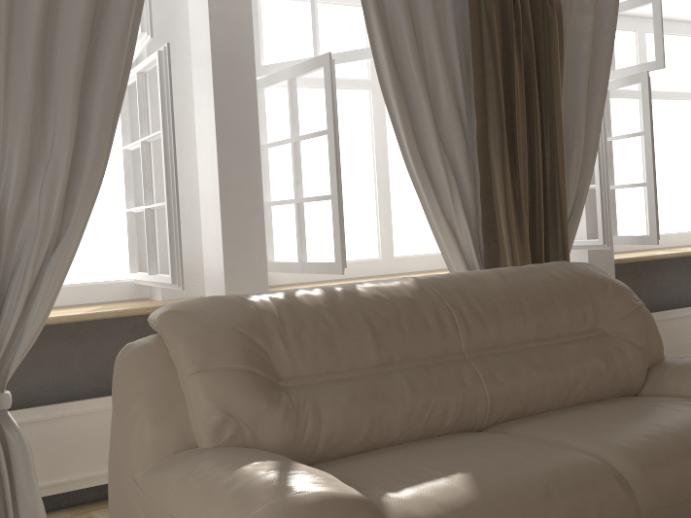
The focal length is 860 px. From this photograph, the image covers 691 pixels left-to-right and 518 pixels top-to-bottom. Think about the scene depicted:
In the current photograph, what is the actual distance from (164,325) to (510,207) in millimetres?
1787

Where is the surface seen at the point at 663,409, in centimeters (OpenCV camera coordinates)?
(94, 44, 263)

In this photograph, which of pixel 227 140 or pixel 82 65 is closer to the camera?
pixel 82 65

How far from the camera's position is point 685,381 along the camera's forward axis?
9.52 feet

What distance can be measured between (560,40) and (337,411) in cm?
234

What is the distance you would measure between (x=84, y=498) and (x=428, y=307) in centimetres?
178

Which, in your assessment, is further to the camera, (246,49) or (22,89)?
(246,49)

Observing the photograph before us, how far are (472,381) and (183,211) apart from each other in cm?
170

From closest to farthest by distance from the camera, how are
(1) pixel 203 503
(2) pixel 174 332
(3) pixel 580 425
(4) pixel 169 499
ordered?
(1) pixel 203 503 → (4) pixel 169 499 → (2) pixel 174 332 → (3) pixel 580 425

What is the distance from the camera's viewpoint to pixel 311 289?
2.65 m

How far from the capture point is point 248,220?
11.6 feet

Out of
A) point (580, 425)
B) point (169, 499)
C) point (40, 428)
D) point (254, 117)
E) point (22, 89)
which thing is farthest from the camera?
point (254, 117)

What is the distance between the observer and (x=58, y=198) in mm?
2744

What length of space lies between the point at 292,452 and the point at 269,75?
2.16 metres

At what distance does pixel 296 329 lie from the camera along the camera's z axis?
95.4 inches

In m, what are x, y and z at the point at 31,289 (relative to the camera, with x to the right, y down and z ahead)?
(-1.02, 0.10, 2.74)

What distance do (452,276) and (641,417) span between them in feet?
2.41

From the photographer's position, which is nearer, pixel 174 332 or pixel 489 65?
pixel 174 332

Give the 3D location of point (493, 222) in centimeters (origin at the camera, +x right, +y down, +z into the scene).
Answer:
(63, -16, 371)

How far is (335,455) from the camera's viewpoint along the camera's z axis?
7.70 feet

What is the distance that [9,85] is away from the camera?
268 cm

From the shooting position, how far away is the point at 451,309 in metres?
2.73

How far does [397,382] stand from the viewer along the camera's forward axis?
2.48 meters
